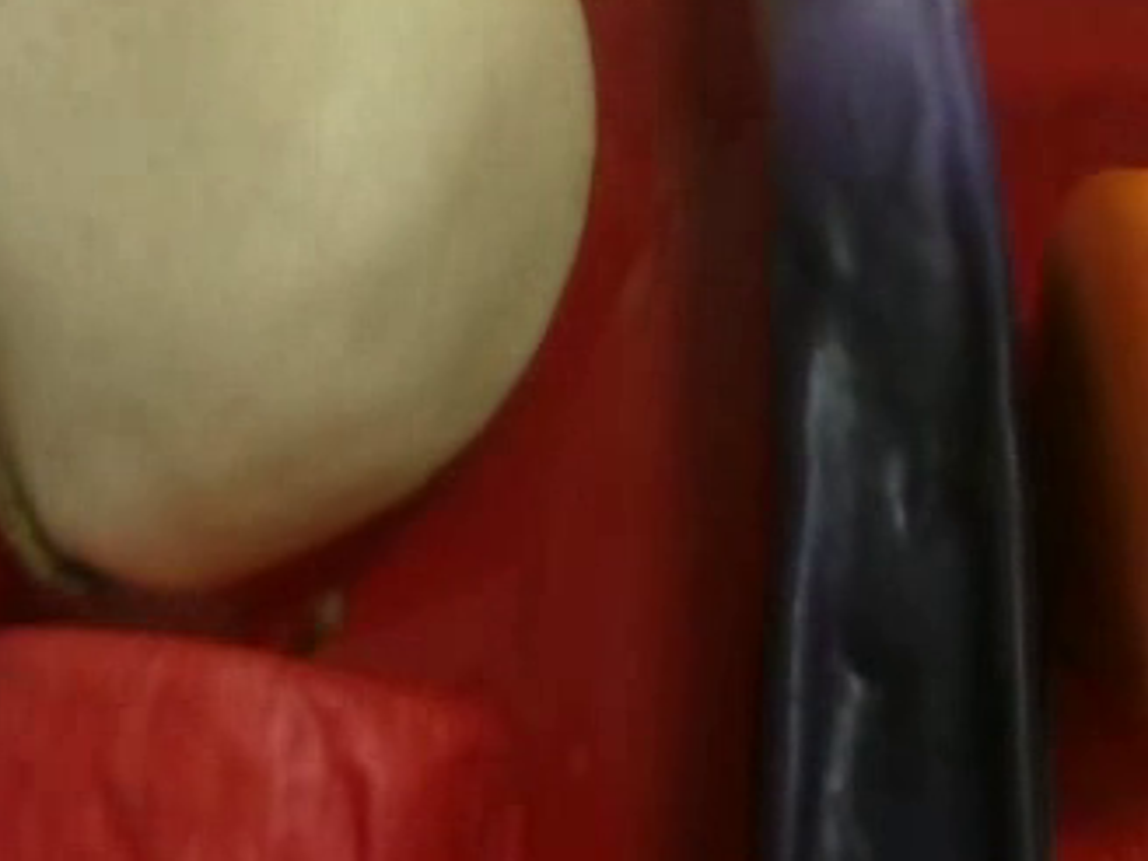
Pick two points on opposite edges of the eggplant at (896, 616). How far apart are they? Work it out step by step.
True span ≈ 2.8 cm
Edges: (771, 616), (1030, 616)
Apparent span = 1030 − 771 = 259 px
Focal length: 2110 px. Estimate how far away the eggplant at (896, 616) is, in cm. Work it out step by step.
Depth = focal length × true span ÷ apparent span = 2110 × 2.8 ÷ 259 = 22.8 cm
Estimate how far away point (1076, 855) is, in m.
0.264
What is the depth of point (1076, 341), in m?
0.238
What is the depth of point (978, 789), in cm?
23.0
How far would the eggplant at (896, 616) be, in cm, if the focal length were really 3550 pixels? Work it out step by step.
Depth = focal length × true span ÷ apparent span = 3550 × 2.8 ÷ 259 = 38.4 cm
